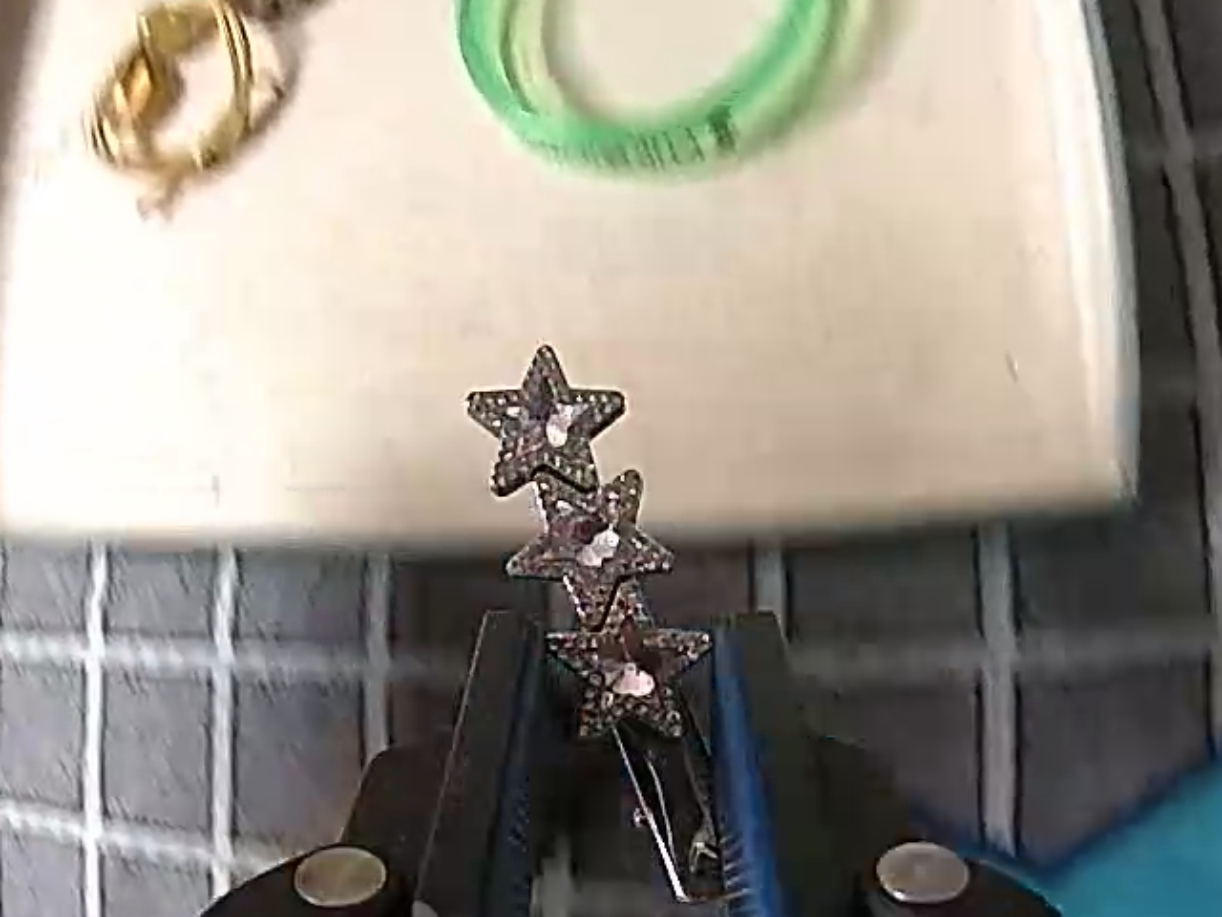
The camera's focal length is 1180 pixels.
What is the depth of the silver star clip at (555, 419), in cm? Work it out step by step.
True span ~ 1.6 cm
Edges: (476, 421), (617, 418)
Span in pixels = sqrt((617 - 476)**2 + (421 - 418)**2) = 141 px
Distance = focal length * true span / span in pixels = 1180 * 1.6 / 141 = 13.4 cm
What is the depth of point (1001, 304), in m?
0.200
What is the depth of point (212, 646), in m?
0.241
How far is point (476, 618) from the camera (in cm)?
22.2
